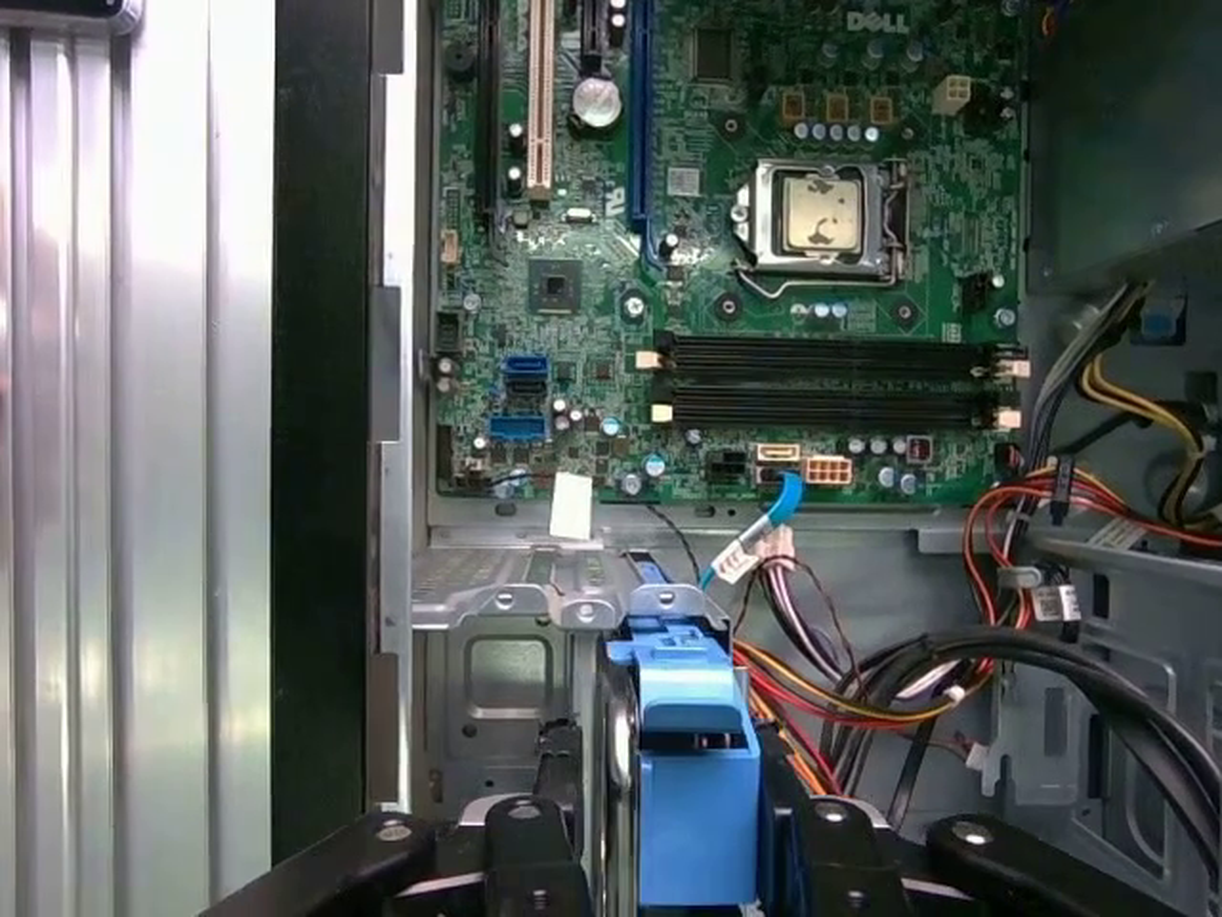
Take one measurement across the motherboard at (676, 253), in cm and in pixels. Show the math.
True span: about 24.6 cm
Edges: (438, 253), (1020, 253)
Apparent span = 1020 - 438 = 582 px
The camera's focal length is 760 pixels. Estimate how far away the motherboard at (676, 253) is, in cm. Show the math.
Depth = focal length * true span / apparent span = 760 * 24.6 / 582 = 32.1 cm
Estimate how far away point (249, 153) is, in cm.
31.8
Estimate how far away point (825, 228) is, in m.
0.311
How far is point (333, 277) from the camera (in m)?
0.151
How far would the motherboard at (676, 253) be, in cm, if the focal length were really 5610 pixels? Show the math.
Depth = focal length * true span / apparent span = 5610 * 24.6 / 582 = 237.1 cm
